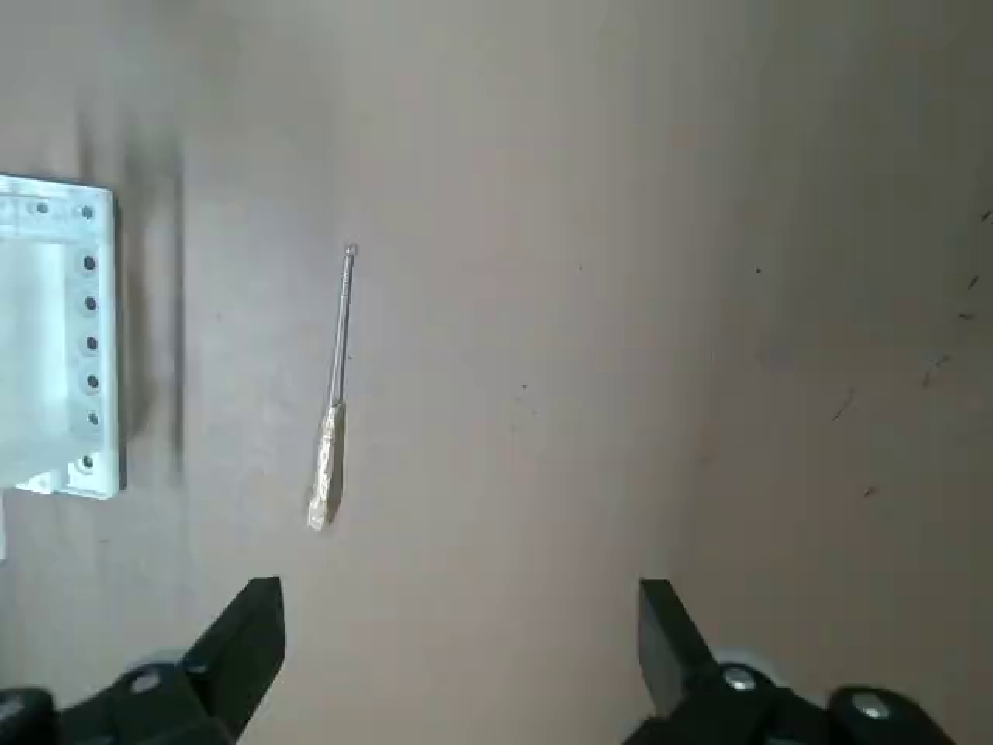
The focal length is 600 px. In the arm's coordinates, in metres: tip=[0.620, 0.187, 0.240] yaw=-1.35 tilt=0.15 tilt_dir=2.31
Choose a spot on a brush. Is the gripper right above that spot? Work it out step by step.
Brush: at (334, 396)
Where the gripper would land: (534, 391)
Offset right in the picture ≈ -0.135 m
Offset up in the picture ≈ -0.006 m
Picture right, in the arm's axes = (cos(yaw), sin(yaw)) = (cos(-1.35), sin(-1.35)) = (0.219, -0.976)
Picture up, in the arm's axes = (-sin(yaw), cos(yaw)) = (0.976, 0.219)
Move = offset right · picture right + offset up · picture up = -0.135 · (0.219, -0.976) + (-0.006) · (0.976, 0.219) = (-0.035, 0.130) m
New position = tip + move = (0.620, 0.187) + (-0.035, 0.130) = (0.585, 0.317) m
Distance to move = √((-0.035)² + 0.130²) = 0.135 m
Lined up (within 0.02 m)? 0.135 ≥ 0.02, so no
